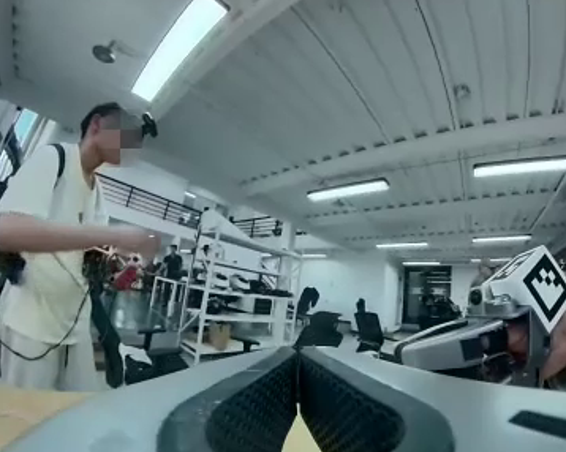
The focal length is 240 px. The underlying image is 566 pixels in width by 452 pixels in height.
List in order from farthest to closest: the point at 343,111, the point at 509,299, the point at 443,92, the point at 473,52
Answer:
1. the point at 343,111
2. the point at 443,92
3. the point at 473,52
4. the point at 509,299

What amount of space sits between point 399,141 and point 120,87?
319.2cm

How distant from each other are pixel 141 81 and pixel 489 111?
3153 millimetres

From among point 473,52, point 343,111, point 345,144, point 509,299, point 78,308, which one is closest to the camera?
point 509,299

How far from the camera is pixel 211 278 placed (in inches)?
124.23

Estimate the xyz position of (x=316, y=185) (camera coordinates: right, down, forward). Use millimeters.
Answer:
(556, -666, 3861)

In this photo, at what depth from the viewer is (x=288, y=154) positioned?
318.8 centimetres

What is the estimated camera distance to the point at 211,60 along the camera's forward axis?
1.640 m

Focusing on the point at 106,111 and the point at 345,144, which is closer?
the point at 106,111

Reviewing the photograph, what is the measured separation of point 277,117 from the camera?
2.508 metres

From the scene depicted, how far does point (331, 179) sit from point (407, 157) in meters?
1.253

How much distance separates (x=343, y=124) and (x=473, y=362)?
2659 millimetres

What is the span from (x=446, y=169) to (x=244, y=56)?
2.891 meters

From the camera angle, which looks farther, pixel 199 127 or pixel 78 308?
pixel 199 127

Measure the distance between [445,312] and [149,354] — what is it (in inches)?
138.30

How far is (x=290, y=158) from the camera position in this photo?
328.8 cm

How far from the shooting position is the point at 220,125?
2753 mm

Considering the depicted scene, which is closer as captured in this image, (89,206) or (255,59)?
(89,206)

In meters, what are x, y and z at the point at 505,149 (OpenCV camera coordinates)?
(2.638, -0.943, 2.137)

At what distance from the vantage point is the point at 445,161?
106.41 inches

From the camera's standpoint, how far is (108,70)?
1.893 metres

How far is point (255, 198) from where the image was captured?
4.556 m

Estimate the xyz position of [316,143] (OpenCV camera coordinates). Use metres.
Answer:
(0.416, -1.035, 2.860)
